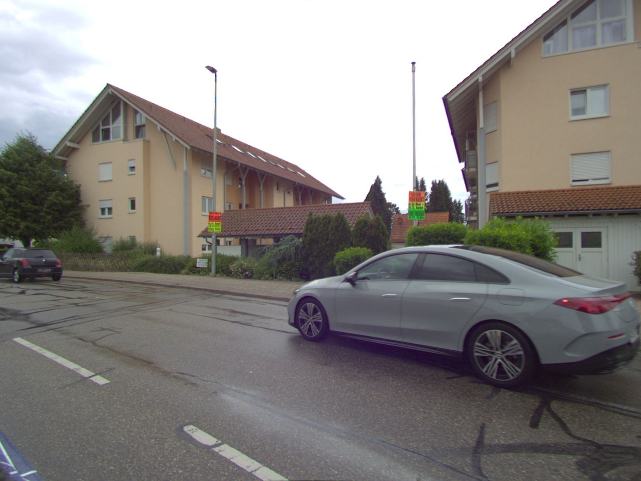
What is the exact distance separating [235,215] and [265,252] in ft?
14.7

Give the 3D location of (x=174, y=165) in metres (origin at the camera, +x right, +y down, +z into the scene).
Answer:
(-10.47, -5.23, 28.39)

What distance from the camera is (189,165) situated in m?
28.0

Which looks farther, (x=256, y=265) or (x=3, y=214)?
(x=3, y=214)

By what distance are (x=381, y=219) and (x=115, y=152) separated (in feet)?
78.5

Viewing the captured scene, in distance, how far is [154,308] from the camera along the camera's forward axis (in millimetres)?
29038

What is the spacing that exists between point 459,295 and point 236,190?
31.6 metres

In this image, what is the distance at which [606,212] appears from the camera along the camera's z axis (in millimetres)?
12628

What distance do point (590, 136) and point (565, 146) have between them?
976 millimetres

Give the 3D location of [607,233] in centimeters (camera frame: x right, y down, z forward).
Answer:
(891, -23, 1262)

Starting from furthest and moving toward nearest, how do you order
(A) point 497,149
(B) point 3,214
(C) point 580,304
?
(B) point 3,214 > (A) point 497,149 > (C) point 580,304

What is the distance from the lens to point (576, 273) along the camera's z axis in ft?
12.5

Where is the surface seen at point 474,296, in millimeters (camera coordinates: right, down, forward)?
(1627, 574, 4268)

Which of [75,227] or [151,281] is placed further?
[75,227]

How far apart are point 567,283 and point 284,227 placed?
16.0m

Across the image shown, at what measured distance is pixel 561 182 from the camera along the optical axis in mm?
17534

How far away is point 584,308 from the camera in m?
3.60

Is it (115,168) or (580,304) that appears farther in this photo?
(115,168)

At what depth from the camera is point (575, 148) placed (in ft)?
57.0

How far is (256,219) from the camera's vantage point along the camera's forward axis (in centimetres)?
2098

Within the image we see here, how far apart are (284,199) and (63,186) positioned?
19384 millimetres

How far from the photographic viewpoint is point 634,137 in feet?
54.5

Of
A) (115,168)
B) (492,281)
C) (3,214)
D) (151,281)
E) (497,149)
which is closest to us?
(492,281)
